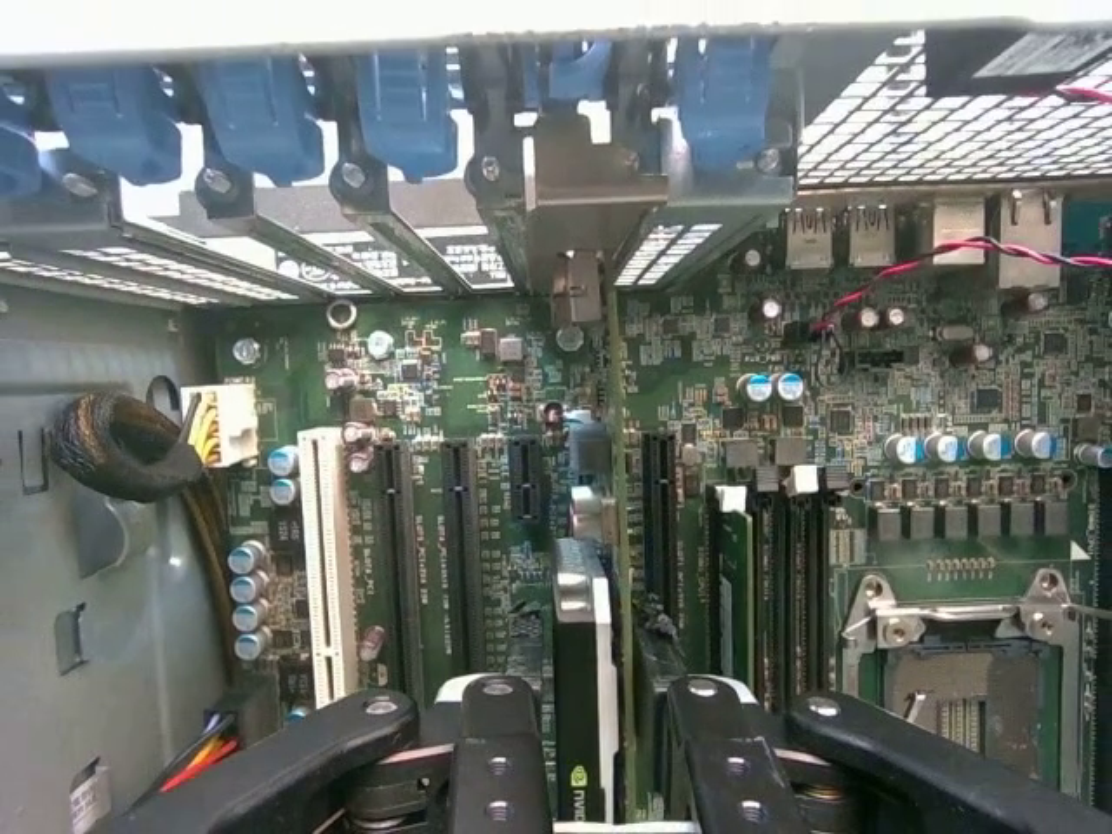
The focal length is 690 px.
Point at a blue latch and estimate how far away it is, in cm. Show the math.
Position in the image: (409, 103)
Edge pixels: (362, 122), (448, 109)
Size in the image = √((448 − 362)² + (122 − 109)²) = 87 px
Actual size ≈ 1.1 cm
Distance from the camera = focal length × actual size / size in the image = 690 × 1.1 / 87 = 8.7 cm
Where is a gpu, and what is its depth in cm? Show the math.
Position in the image: (584, 652)
Edge pixels: (555, 680), (616, 678)
Size in the image = √((616 − 555)² + (680 − 678)²) = 61 px
Actual size ≈ 1.2 cm
Distance from the camera = focal length × actual size / size in the image = 690 × 1.2 / 61 = 13.6 cm
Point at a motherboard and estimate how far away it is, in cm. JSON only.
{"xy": [436, 390], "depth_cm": 21.3}
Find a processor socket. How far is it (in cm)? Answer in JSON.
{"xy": [954, 652], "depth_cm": 21.5}
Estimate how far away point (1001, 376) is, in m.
0.211
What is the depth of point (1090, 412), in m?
0.212
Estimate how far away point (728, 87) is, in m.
0.087
